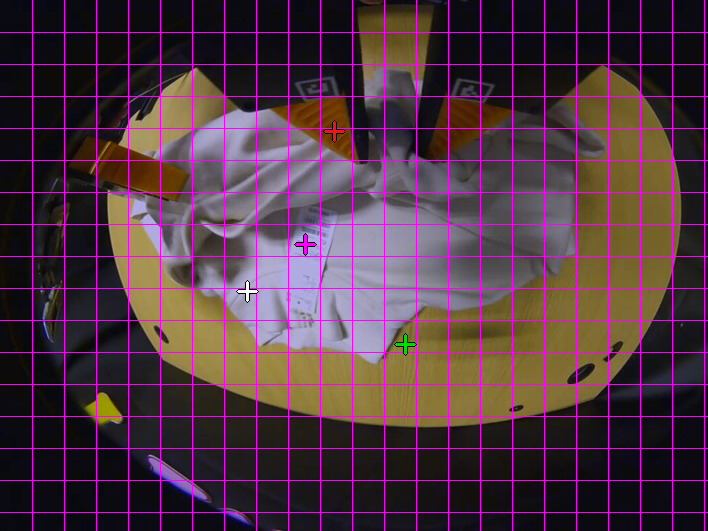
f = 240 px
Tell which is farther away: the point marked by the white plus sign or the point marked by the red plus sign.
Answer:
The point marked by the white plus sign
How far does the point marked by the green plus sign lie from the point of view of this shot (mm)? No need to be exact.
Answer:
277 mm
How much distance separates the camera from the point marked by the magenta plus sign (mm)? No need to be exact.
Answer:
247 mm
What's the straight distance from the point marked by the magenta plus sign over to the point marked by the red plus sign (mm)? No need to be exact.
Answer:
162 mm
